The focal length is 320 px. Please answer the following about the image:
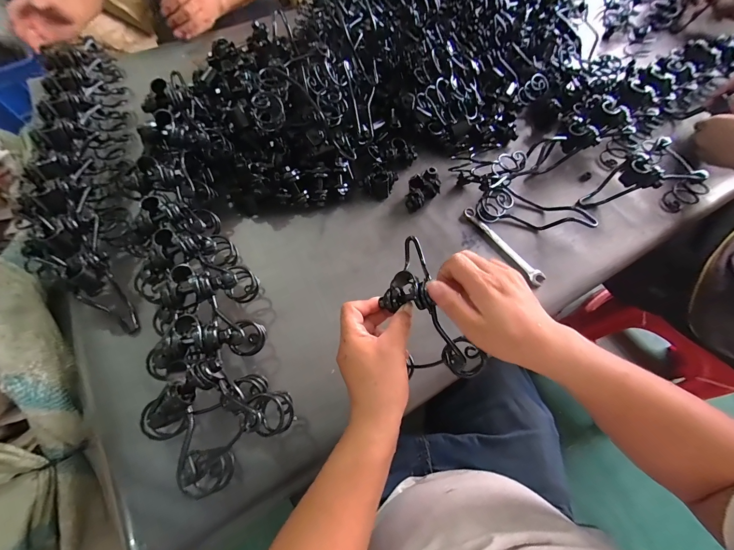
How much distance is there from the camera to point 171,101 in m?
0.472

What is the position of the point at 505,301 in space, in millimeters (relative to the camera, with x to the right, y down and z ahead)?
(131, 25, 306)

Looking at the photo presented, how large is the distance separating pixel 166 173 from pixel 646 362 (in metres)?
1.608

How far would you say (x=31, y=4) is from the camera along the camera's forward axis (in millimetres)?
610

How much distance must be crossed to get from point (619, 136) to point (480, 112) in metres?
0.241

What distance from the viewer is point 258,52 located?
0.623 metres

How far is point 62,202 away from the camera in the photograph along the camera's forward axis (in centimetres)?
45.4

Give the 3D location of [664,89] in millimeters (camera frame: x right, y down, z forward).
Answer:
(523, -328, 571)

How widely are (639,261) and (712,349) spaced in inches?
9.80

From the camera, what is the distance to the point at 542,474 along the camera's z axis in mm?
460

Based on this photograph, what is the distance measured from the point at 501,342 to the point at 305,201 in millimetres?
373

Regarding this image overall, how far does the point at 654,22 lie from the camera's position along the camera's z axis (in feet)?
2.414

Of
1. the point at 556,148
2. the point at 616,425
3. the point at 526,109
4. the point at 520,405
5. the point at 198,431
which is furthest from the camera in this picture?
the point at 526,109

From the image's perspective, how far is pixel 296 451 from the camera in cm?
38.8

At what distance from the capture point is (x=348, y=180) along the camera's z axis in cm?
54.9

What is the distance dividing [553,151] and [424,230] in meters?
0.293

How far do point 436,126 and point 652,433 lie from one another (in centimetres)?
54.2

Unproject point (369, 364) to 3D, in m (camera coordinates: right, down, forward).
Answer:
(0.002, 0.088, 0.318)

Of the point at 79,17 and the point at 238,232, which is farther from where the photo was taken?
the point at 79,17

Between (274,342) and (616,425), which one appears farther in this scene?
(274,342)

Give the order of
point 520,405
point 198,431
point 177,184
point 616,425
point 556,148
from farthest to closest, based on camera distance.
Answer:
1. point 556,148
2. point 520,405
3. point 177,184
4. point 198,431
5. point 616,425

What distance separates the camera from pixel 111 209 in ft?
1.690

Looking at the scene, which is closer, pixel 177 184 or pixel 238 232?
pixel 177 184
